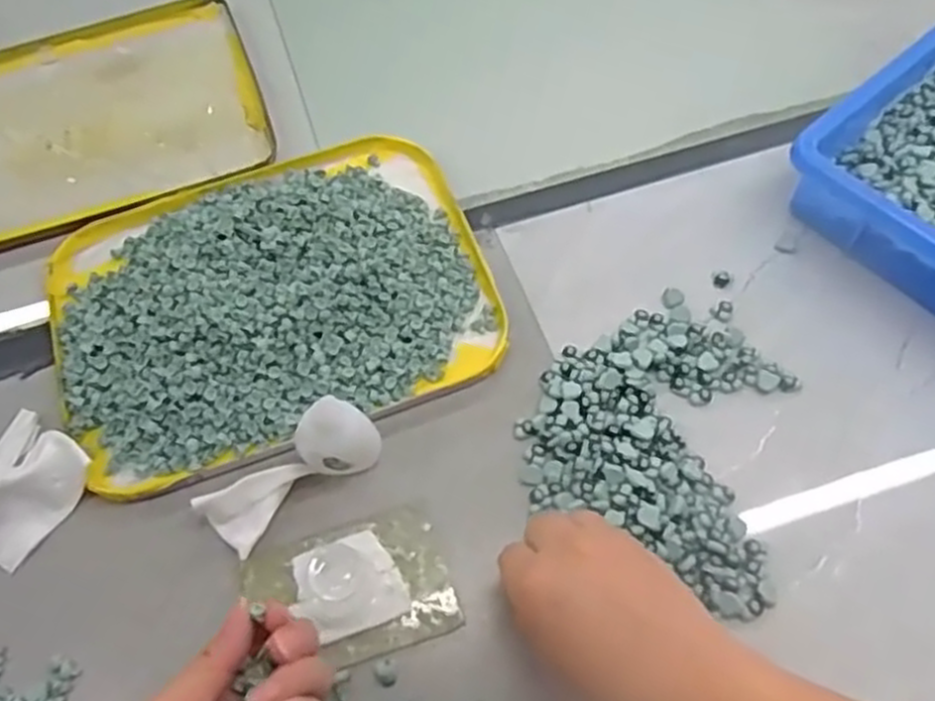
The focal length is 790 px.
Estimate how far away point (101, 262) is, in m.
0.496
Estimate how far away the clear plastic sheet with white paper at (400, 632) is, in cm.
42.0
